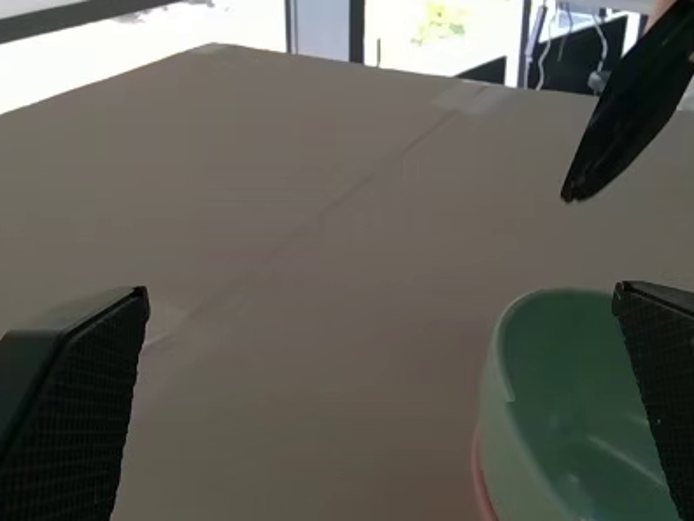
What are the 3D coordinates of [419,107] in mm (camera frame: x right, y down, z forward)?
(73, -155, 703)

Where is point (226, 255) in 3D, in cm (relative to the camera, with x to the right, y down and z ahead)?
(-8.0, -0.4, 45.6)

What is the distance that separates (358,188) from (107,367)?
0.461m

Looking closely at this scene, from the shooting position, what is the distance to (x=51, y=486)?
0.225 feet

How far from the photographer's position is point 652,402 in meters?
0.095

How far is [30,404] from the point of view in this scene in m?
0.066

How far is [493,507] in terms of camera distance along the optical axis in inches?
8.28

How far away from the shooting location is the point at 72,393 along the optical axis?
7.4 cm

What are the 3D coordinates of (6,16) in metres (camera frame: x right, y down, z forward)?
(-0.483, -0.346, 0.947)

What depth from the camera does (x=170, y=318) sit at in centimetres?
39.1

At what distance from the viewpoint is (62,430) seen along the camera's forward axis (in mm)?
71

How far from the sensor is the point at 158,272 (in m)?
0.436

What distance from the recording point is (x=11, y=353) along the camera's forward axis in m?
0.073
